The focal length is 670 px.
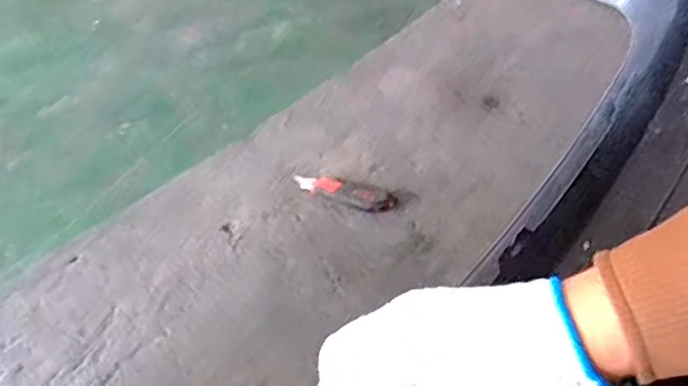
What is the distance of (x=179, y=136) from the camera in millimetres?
1128

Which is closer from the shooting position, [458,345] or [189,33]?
[458,345]

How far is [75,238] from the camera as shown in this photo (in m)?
0.988

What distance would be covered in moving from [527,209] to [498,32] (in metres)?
0.492

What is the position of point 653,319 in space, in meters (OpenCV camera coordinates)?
(0.130, 0.053, 0.281)

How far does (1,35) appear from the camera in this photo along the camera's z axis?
130.6 centimetres

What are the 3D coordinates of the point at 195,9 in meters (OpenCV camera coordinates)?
(-0.308, -0.381, 1.386)

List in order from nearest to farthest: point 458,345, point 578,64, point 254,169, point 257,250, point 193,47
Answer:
point 458,345
point 257,250
point 254,169
point 578,64
point 193,47

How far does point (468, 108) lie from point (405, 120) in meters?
0.105

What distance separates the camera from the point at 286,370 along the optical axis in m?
0.825

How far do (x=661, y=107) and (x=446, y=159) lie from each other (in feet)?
1.122

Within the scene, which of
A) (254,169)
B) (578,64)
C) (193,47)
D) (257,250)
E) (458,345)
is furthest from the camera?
(193,47)

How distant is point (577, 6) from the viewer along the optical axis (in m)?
1.284

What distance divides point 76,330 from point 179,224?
0.679 feet

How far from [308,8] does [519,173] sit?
22.71 inches

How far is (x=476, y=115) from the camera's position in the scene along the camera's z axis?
1096mm

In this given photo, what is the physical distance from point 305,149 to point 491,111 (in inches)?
12.27

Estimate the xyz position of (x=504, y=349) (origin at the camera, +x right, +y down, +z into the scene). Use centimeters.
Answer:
(7.2, 7.0, 30.1)

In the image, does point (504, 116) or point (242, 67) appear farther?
point (242, 67)

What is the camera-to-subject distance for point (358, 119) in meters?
1.155

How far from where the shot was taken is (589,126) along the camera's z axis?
1021 mm

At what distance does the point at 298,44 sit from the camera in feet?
4.165

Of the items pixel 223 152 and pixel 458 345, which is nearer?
pixel 458 345
